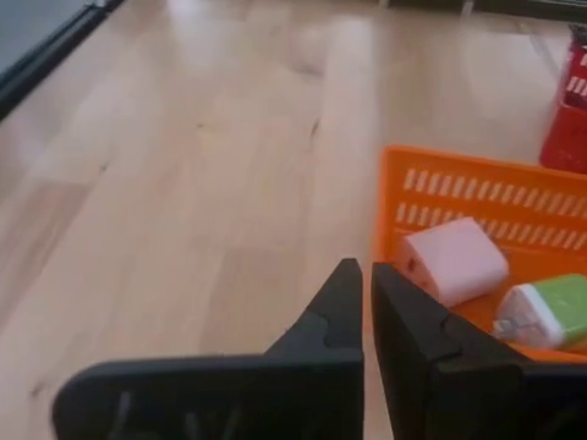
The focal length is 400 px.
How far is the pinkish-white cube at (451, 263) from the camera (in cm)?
21.2
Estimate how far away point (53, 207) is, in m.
0.242
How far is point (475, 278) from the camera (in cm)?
20.5
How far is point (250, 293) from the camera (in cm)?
21.6
